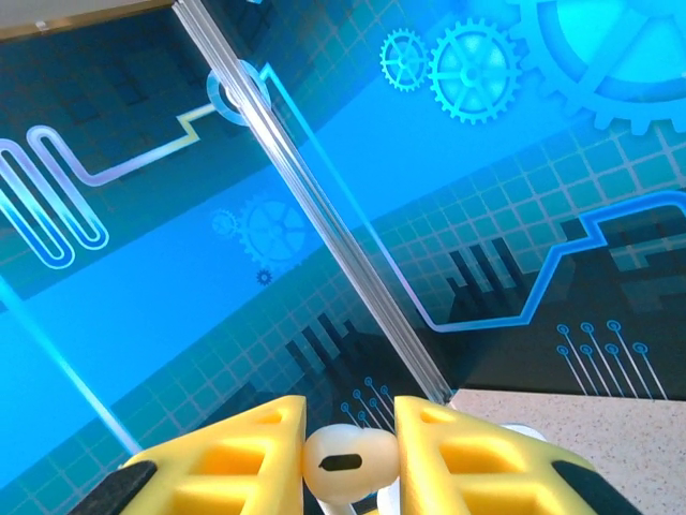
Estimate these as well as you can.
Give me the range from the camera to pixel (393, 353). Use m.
0.906
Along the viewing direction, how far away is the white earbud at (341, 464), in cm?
8.1
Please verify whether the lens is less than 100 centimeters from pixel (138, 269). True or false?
True.
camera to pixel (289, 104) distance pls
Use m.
0.791
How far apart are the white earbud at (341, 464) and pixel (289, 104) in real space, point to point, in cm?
79.2
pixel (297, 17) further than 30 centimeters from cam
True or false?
True.
